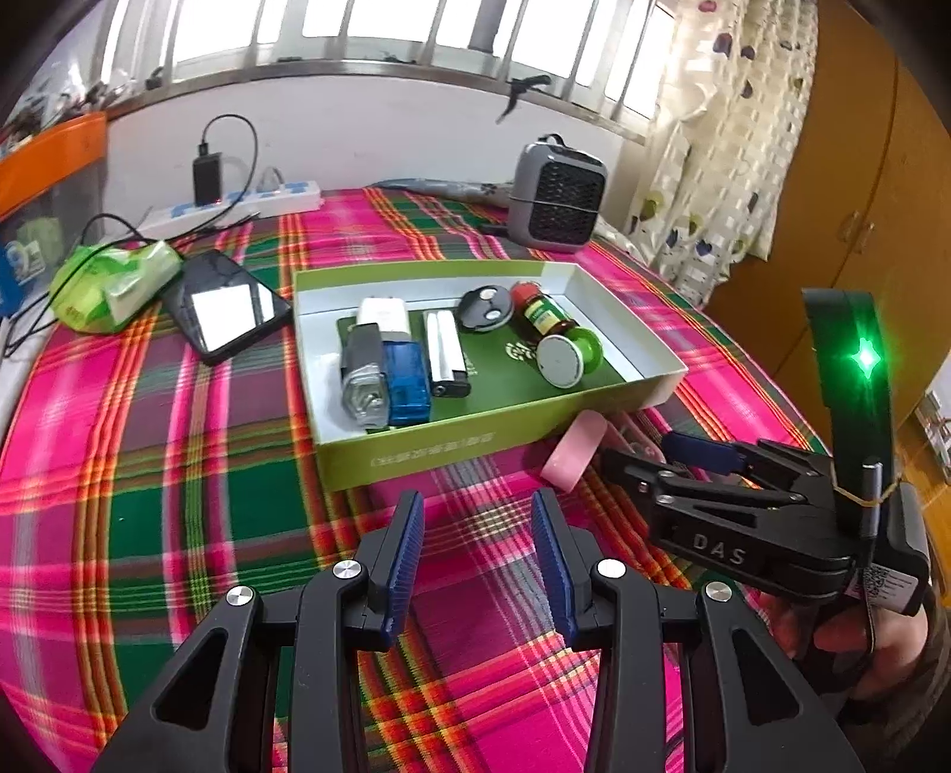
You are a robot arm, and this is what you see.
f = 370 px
**Question:** At the same distance, could all of the grey heater be captured in a frame sized to just contain the black round fob? Answer in JSON.
**Answer:** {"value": "no"}

**Question:** Would a photo of the grey heater taken from the same distance as one of the black round fob show it smaller? Answer in JSON.
**Answer:** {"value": "no"}

